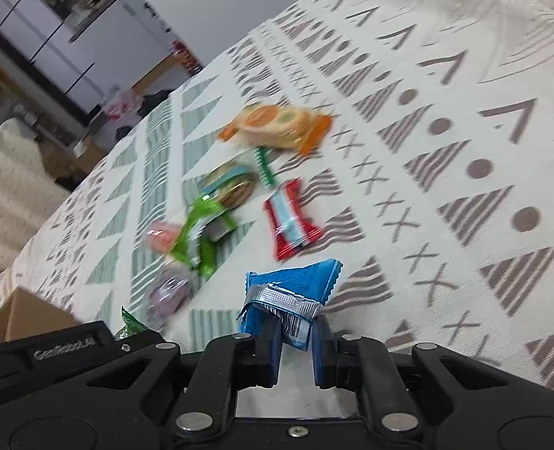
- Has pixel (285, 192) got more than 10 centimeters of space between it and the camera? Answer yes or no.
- yes
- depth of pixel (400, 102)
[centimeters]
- 24 centimeters.
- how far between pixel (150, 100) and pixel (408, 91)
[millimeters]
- Estimated: 1918 millimeters.
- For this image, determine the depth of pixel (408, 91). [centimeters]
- It's 24 centimeters away.
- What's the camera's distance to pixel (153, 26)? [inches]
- 84 inches from the camera.
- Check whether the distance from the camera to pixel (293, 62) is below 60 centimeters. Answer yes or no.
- yes
